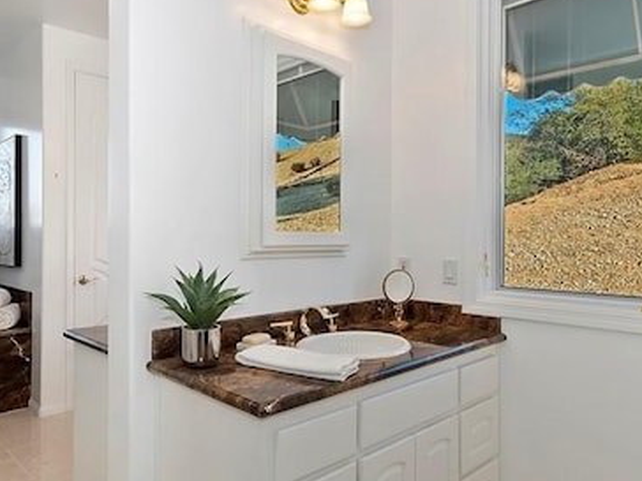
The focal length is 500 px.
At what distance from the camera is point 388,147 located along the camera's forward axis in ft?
8.44

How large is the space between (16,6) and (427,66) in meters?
2.55

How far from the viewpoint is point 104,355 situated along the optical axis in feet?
5.80

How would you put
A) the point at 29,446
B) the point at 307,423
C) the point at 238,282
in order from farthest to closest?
the point at 29,446 → the point at 238,282 → the point at 307,423

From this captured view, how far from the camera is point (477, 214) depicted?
2.32 meters

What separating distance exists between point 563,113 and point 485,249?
2.10ft

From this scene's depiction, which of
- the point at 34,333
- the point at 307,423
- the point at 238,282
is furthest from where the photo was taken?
the point at 34,333

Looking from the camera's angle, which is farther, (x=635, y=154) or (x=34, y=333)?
(x=34, y=333)

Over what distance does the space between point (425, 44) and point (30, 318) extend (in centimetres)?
315

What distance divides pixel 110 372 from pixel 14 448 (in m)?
1.75

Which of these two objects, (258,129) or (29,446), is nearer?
(258,129)

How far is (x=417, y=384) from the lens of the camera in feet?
5.67

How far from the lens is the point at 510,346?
2224 millimetres

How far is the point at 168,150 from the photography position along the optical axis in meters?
1.63

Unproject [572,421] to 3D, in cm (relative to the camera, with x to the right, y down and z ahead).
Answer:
(97, 71, 209)

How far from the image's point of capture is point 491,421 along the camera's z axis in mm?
2178

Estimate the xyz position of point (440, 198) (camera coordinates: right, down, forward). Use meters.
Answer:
(0.54, -0.20, 2.43)

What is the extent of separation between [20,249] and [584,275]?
3.61 m

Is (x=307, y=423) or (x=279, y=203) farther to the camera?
(x=279, y=203)

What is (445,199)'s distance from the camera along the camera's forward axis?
2407mm

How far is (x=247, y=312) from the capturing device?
1.91m

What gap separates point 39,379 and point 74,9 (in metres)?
2.51

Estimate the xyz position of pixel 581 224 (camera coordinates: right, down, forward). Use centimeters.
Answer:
(103, -7, 215)
